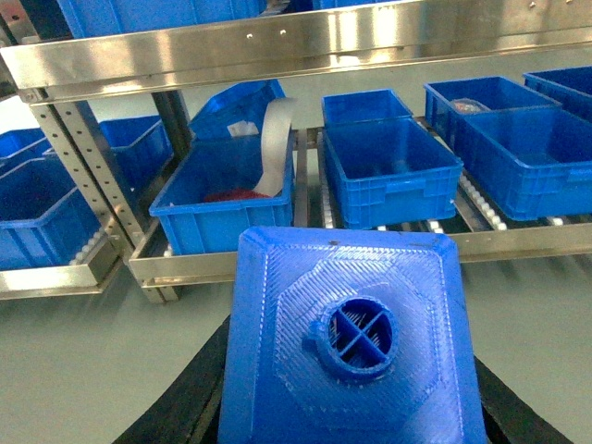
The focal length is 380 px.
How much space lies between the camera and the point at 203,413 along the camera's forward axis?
0.205 feet

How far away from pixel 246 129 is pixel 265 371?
1.384m

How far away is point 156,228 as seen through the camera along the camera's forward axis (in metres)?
1.166

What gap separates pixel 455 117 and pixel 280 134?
642 mm

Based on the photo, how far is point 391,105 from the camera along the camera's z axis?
1618mm

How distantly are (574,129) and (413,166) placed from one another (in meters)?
0.505

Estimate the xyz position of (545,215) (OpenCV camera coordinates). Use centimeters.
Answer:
(67.2, -4.7, 102.9)

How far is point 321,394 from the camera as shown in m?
0.063

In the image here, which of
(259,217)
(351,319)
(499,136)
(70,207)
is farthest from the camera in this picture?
(499,136)

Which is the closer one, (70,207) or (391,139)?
(70,207)

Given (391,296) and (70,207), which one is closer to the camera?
(391,296)

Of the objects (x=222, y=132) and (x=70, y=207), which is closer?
(x=70, y=207)

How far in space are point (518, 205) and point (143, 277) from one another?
1.062 metres

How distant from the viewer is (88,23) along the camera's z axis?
2.196ft

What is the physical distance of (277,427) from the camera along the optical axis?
6.0 centimetres

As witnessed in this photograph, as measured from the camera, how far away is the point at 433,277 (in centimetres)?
6.9

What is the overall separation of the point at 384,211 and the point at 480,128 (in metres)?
0.566

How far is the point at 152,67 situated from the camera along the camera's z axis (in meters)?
0.693

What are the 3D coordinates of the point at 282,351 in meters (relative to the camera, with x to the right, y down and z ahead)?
(-0.004, 0.020, 0.064)

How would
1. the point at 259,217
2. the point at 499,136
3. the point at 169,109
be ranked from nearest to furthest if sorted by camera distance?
the point at 259,217 → the point at 499,136 → the point at 169,109

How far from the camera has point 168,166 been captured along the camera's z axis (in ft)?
5.459

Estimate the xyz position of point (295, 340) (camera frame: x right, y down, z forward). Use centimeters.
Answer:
(-0.1, 1.9, 6.4)

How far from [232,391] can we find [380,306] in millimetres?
29
